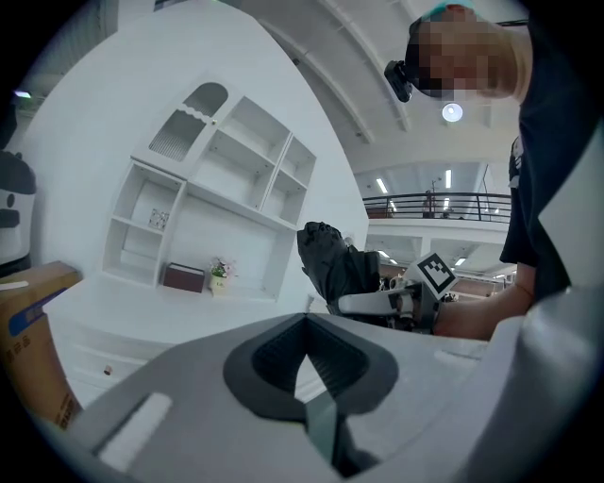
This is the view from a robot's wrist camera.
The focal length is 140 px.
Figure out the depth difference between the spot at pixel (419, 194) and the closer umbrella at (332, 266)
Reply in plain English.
Something like 328.8 cm.

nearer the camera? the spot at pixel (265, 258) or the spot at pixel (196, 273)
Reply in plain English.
The spot at pixel (196, 273) is nearer.

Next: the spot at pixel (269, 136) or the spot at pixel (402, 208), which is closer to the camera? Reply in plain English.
Going with the spot at pixel (269, 136).

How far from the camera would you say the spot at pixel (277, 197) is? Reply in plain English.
Looks like 109.9 cm.

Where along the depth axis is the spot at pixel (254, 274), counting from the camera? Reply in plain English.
The camera is 100.5 cm from the spot at pixel (254, 274).

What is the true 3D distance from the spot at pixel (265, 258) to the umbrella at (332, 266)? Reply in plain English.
About 93.0 cm.

